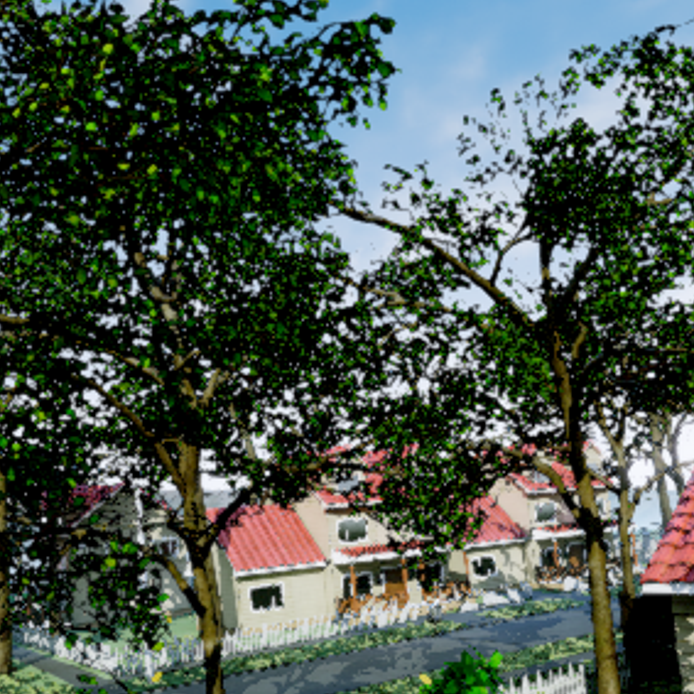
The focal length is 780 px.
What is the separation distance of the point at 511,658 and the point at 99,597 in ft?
57.4

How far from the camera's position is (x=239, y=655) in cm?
3244

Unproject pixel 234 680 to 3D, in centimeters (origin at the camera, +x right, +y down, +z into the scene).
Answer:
(-411, 1238, 2743)

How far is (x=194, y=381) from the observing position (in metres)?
6.98

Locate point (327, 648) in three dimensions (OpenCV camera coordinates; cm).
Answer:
(-82, 1328, 3247)

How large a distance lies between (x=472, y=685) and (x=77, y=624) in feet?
142

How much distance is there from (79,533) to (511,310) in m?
10.2

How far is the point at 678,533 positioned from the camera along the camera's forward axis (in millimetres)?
14947

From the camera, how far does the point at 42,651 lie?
135ft

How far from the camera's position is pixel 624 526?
96.6ft

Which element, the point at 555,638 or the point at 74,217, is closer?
the point at 74,217

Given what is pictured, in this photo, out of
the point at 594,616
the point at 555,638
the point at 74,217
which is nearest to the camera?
the point at 74,217

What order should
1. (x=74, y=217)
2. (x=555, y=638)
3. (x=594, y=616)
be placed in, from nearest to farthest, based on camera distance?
(x=74, y=217)
(x=594, y=616)
(x=555, y=638)

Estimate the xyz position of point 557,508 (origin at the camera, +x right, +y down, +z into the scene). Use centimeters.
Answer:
(1411, 1113, 5049)

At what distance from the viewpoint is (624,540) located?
2932 cm

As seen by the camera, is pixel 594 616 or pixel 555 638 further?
pixel 555 638

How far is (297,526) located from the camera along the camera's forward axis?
42908 millimetres

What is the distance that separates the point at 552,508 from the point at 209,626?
38.5 meters

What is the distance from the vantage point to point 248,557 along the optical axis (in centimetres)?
3930

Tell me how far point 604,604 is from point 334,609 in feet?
83.2

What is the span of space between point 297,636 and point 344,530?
779 centimetres

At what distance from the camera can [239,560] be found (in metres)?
38.7
